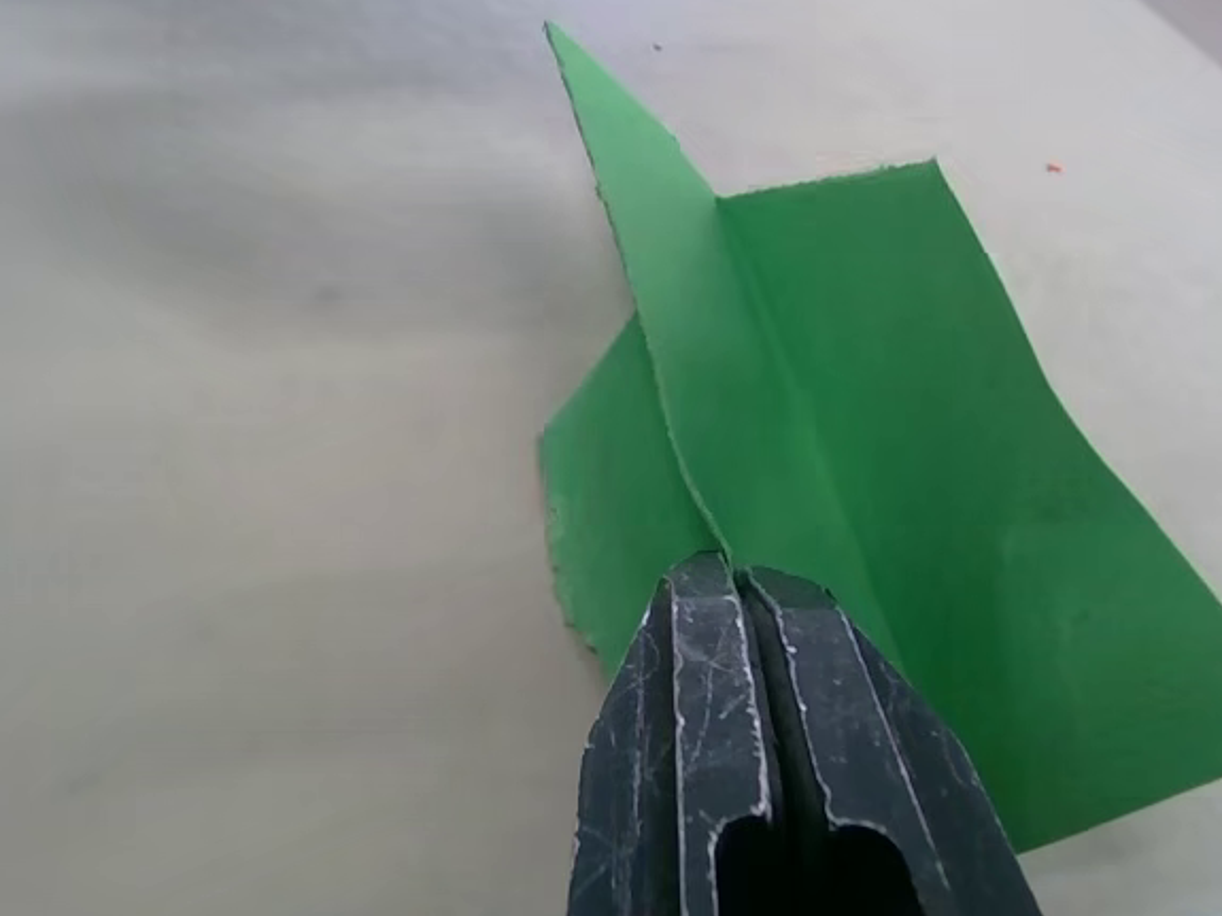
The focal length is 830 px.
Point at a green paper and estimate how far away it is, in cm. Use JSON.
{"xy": [823, 404], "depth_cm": 13.4}
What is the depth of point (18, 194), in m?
0.127
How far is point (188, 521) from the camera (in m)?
0.105
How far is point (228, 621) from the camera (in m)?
0.099
